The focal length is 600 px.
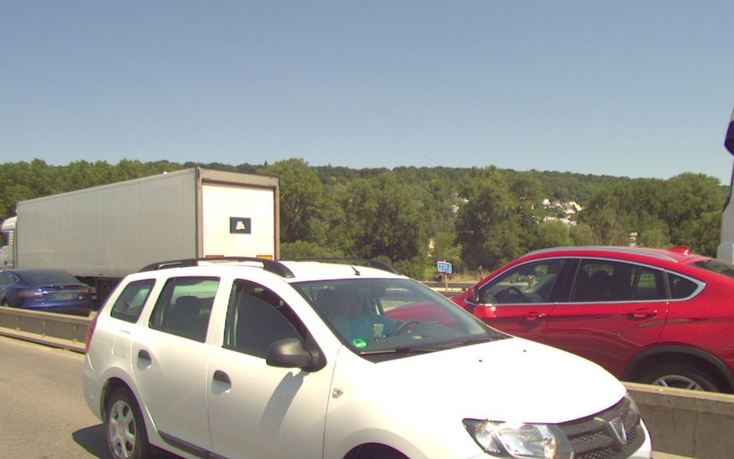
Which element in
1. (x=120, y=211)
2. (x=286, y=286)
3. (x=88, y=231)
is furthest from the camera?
(x=88, y=231)

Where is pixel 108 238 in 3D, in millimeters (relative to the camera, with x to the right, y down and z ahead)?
(-7961, 284, 18832)

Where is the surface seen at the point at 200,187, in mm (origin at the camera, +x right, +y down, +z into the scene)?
(-4184, -1014, 15370)

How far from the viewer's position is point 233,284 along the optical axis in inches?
203

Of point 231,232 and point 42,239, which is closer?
point 231,232

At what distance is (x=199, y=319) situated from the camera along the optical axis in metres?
5.38

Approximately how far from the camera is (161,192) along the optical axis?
54.6 feet

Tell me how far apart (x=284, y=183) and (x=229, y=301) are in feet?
39.4

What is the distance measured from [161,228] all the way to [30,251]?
10086 millimetres

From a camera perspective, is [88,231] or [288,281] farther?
[88,231]

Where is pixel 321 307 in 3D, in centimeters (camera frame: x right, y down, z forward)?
(-39, 65, 511)

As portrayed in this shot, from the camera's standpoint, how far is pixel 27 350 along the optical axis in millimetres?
11125

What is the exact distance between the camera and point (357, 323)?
486 centimetres

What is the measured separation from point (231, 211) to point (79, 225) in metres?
7.52

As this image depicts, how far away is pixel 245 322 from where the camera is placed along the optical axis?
5.31 metres

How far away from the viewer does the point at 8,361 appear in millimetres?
9833

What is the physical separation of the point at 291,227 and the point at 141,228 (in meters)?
4.34

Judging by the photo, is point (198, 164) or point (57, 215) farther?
point (57, 215)

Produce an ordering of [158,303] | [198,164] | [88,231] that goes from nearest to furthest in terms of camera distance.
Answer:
1. [158,303]
2. [198,164]
3. [88,231]

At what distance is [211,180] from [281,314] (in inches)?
413

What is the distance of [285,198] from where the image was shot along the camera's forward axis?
56.3 feet

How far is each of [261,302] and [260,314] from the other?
0.50 ft

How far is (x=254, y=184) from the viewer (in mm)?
16361
